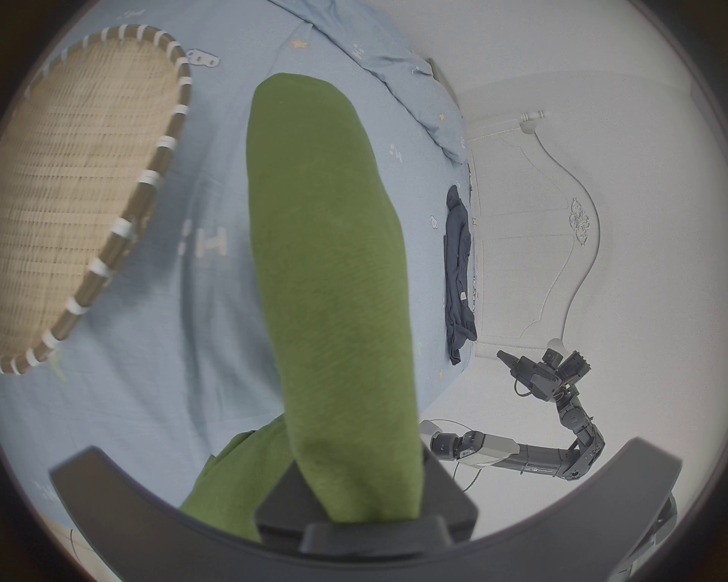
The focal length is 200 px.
Seen from the camera, of the spot at pixel (460, 400) and the spot at pixel (389, 171) the further one is the spot at pixel (460, 400).
The straight-line distance between the spot at pixel (460, 400) and the spot at pixel (441, 256) is 0.851m.
Depth-wise, of the spot at pixel (441, 256) and the spot at pixel (513, 176), the nearer is the spot at pixel (441, 256).
Along the camera's viewing axis, the spot at pixel (270, 412) is 0.199m out.
Ranking the spot at pixel (415, 135) and the spot at pixel (469, 210) by depth, the farther comes out as the spot at pixel (469, 210).
